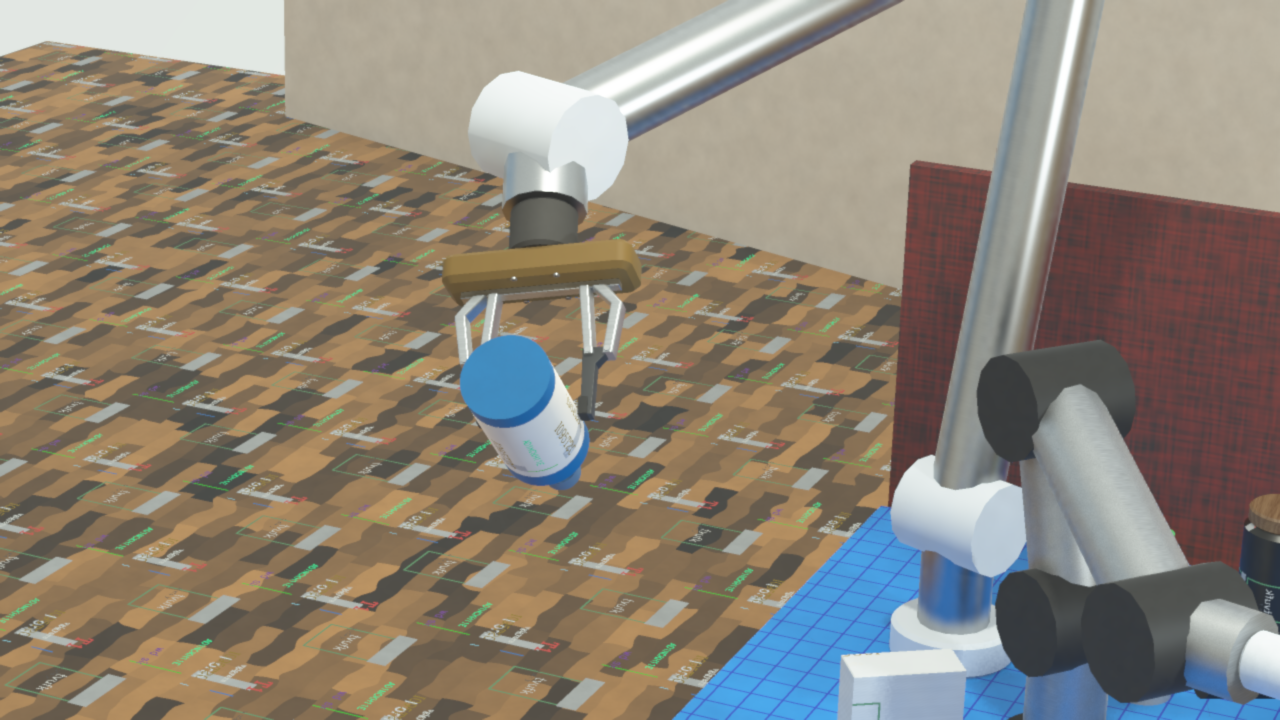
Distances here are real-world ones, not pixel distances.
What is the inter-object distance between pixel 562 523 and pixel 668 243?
168.8cm

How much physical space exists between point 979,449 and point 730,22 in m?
0.486

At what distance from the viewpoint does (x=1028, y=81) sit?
243.5 cm

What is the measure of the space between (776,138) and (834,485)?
1.441 m

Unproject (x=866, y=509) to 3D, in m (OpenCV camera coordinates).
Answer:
(0.409, 0.270, 5.006)

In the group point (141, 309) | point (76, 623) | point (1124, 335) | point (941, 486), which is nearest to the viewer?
point (941, 486)

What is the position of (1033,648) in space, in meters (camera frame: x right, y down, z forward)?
(0.325, 0.238, 2.289)

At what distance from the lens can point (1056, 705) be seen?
2.309 metres

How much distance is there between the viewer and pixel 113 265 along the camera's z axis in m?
6.206

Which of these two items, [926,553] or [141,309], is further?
[141,309]

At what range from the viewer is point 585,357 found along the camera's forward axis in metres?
2.116

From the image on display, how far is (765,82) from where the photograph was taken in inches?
249.14

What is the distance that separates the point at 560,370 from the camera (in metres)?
5.647

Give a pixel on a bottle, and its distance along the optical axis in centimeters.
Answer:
(525, 411), 201.5 centimeters

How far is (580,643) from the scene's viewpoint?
175.15 inches

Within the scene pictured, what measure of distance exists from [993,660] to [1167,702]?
0.526ft

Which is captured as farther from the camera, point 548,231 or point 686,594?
point 686,594

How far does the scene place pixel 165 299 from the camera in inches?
236.02
